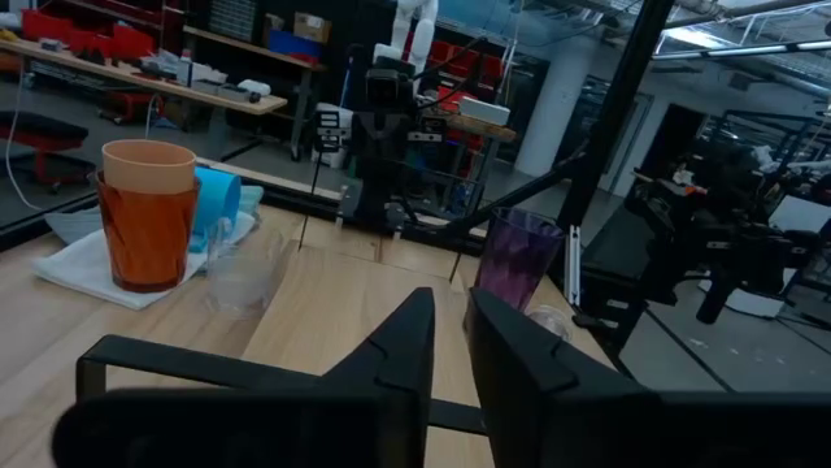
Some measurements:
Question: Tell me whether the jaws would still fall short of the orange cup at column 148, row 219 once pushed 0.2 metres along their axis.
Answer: Yes

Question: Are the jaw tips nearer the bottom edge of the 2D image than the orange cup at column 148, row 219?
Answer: Yes.

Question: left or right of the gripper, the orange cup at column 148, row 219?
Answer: Going by the photo, left.

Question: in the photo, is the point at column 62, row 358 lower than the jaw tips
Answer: Yes.

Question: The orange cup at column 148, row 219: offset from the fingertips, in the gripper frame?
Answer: It's 0.270 metres to the left, 0.064 metres down and 0.284 metres forward in the gripper's frame.

